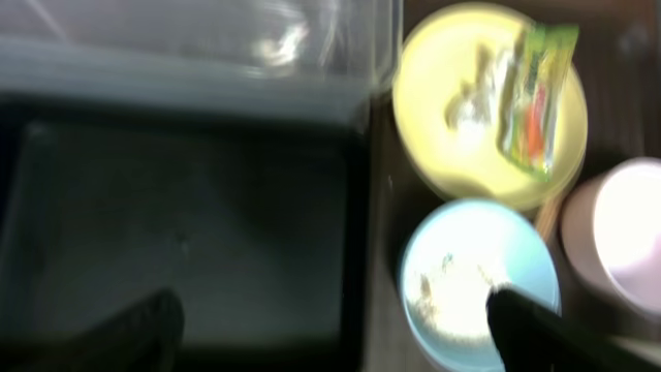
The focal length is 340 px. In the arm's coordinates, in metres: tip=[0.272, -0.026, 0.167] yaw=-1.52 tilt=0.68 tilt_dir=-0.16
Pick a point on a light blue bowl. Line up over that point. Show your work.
Light blue bowl: pixel (471, 226)
Going straight down, the gripper lands at: (294, 274)
Error right in the picture ≈ 0.138 m
Error up in the picture ≈ 0.038 m
Picture right, in the arm's axes = (cos(yaw), sin(yaw)) = (cos(-1.52), sin(-1.52)) = (0.051, -0.999)
Picture up, in the arm's axes = (-sin(yaw), cos(yaw)) = (0.999, 0.051)
Move = error right * picture right + error up * picture up = 0.138 * (0.051, -0.999) + 0.038 * (0.999, 0.051) = (0.045, -0.136) m
Goal = tip + move = (0.272, -0.026) + (0.045, -0.136) = (0.317, -0.162) m
Length of the move = sqrt(0.045^2 + (-0.136)^2) = 0.143 m
Already lined up (within 0.02 m)? 0.143 >= 0.02, so no
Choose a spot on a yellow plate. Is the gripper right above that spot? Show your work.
Yellow plate: pixel (465, 171)
Going straight down, the gripper lands at: (294, 274)
Error right in the picture ≈ 0.149 m
Error up in the picture ≈ 0.089 m
Picture right, in the arm's axes = (cos(yaw), sin(yaw)) = (cos(-1.52), sin(-1.52)) = (0.051, -0.999)
Picture up, in the arm's axes = (-sin(yaw), cos(yaw)) = (0.999, 0.051)
Move = error right * picture right + error up * picture up = 0.149 * (0.051, -0.999) + 0.089 * (0.999, 0.051) = (0.097, -0.144) m
Goal = tip + move = (0.272, -0.026) + (0.097, -0.144) = (0.369, -0.170) m
Length of the move = sqrt(0.097^2 + (-0.144)^2) = 0.174 m
Lined up (within 0.02 m)? 0.174 >= 0.02, so no
